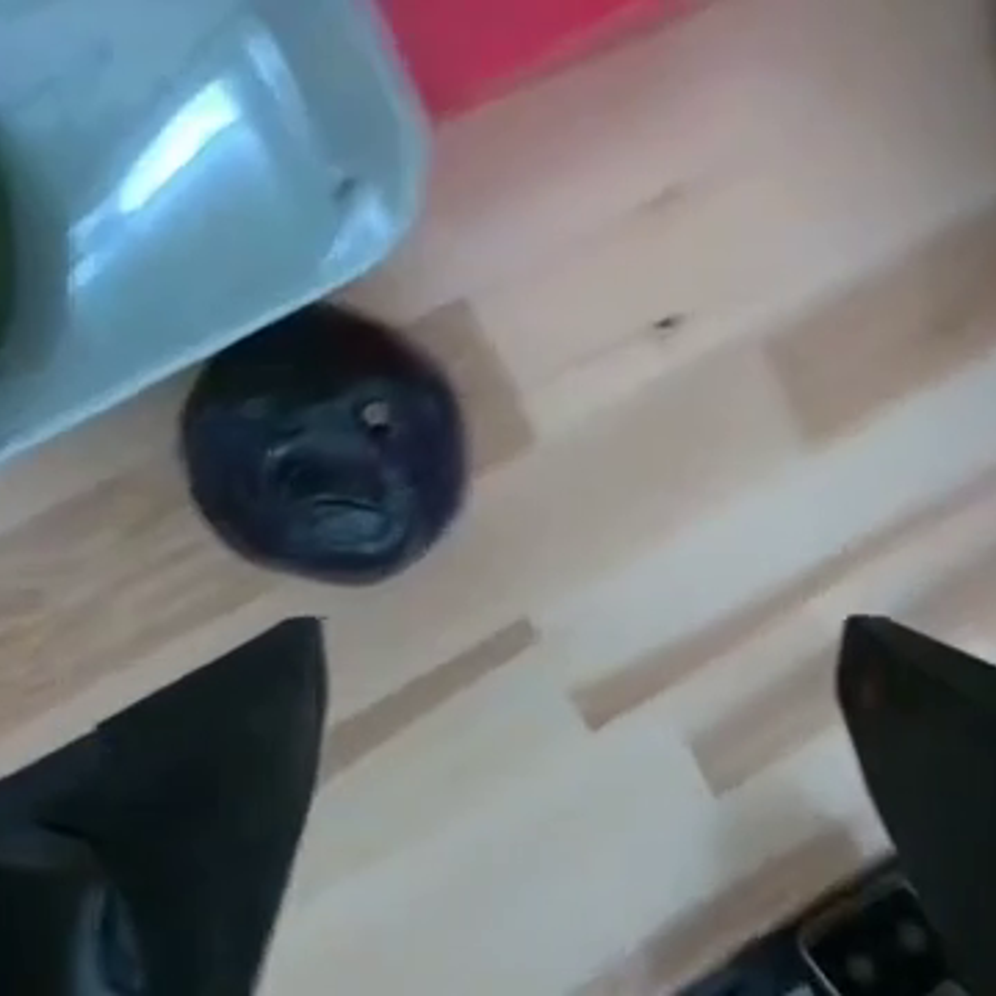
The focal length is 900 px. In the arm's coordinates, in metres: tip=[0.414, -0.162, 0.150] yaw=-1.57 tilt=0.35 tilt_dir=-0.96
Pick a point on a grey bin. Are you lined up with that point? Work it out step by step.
Grey bin: pixel (206, 123)
Spot straight below the gripper: (424, 529)
Offset right in the picture ~ -0.044 m
Offset up in the picture ~ 0.097 m
Picture right, in the arm's axes = (cos(yaw), sin(yaw)) = (cos(-1.57), sin(-1.57)) = (0.001, -1.000)
Picture up, in the arm's axes = (-sin(yaw), cos(yaw)) = (1.000, 0.001)
Move = offset right * picture right + offset up * picture up = -0.044 * (0.001, -1.000) + 0.097 * (1.000, 0.001) = (0.097, 0.044) m
Goal = tip + move = (0.414, -0.162) + (0.097, 0.044) = (0.511, -0.118) m
Length of the move = sqrt(0.097**2 + 0.044**2) = 0.107 m
Lined up (within 0.02 m)? 0.107 >= 0.02, so no
